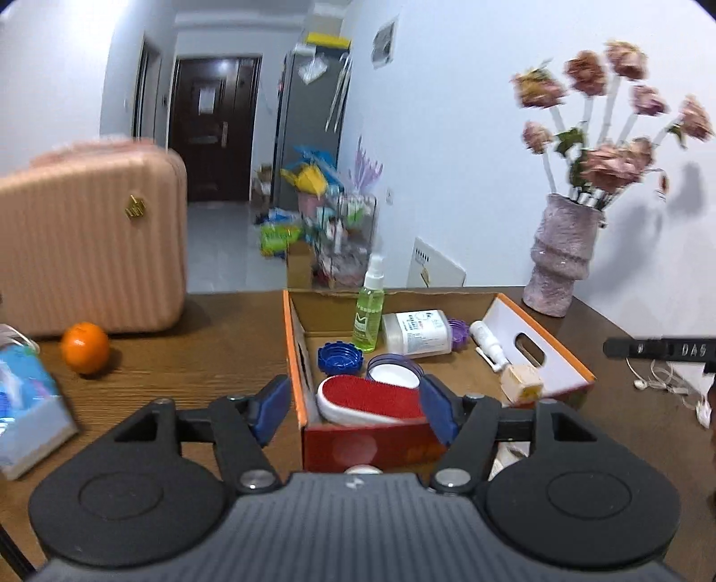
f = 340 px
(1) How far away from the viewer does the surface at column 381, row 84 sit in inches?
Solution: 73.9
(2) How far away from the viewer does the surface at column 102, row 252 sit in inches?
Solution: 12.3
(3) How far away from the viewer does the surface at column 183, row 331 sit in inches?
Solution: 16.5
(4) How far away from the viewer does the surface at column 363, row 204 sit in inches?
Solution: 78.8
